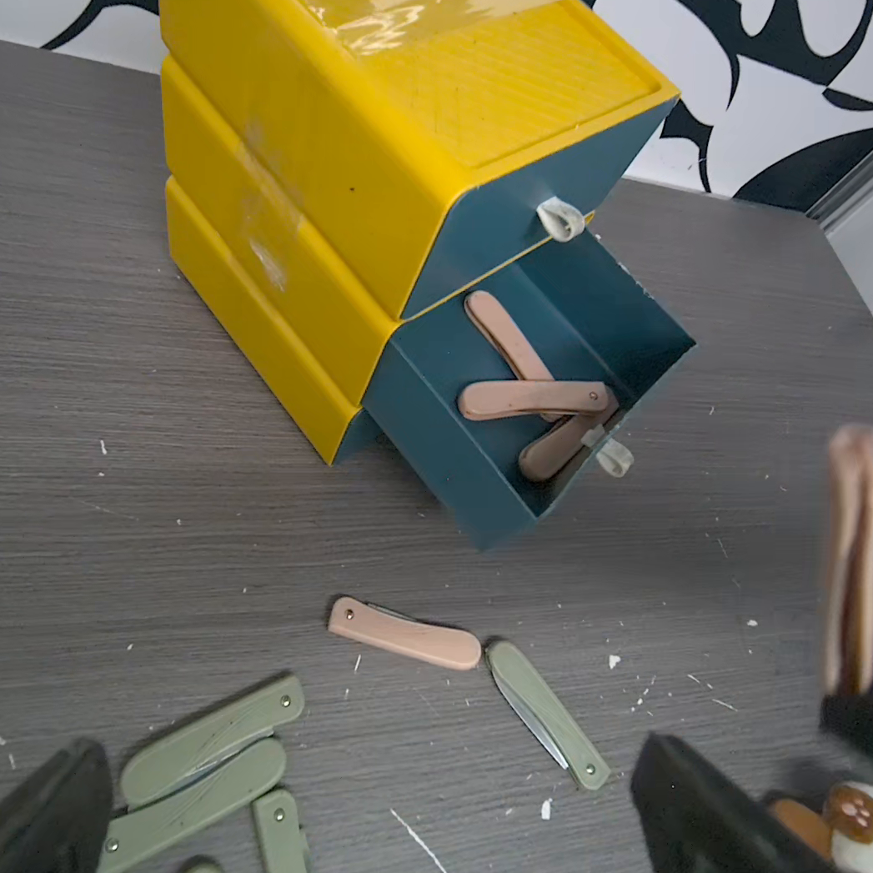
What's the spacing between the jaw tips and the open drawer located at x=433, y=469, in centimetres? 21.9
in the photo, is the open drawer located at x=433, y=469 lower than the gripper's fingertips no
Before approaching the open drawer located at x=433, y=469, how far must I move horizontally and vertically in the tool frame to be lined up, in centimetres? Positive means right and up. (3.8, -5.6)
